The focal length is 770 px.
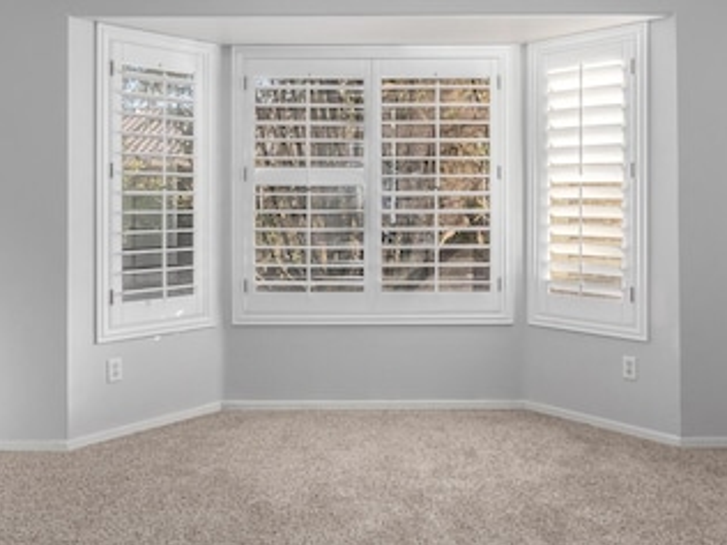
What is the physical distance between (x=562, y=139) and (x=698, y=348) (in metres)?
1.26

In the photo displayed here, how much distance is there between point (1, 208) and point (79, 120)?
0.56 meters

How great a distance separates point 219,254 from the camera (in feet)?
14.3

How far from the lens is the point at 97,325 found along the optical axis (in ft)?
12.8

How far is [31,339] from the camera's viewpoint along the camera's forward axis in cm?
375

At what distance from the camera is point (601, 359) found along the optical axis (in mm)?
4072

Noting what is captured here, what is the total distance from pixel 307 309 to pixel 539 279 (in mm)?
1314

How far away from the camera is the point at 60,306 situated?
147 inches

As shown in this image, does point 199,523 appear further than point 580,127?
No

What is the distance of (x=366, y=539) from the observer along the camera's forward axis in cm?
277

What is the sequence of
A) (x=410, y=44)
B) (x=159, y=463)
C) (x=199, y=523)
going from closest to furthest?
(x=199, y=523) < (x=159, y=463) < (x=410, y=44)

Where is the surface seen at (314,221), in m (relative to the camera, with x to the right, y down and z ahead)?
(-0.28, -0.29, 4.35)

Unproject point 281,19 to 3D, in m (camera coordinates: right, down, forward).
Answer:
(-0.41, -1.27, 3.73)

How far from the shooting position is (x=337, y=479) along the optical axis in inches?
131

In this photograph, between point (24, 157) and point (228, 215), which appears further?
point (228, 215)

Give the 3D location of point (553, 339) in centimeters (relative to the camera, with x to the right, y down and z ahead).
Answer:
(104, 36, 426)

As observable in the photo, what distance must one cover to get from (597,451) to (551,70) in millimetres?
1992

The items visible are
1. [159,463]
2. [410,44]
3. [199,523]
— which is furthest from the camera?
[410,44]

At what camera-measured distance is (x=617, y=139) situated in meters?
3.88

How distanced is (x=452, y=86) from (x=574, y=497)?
2.27 meters

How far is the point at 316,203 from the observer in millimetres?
4341

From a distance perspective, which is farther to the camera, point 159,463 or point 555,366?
point 555,366

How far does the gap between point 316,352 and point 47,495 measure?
5.34 ft
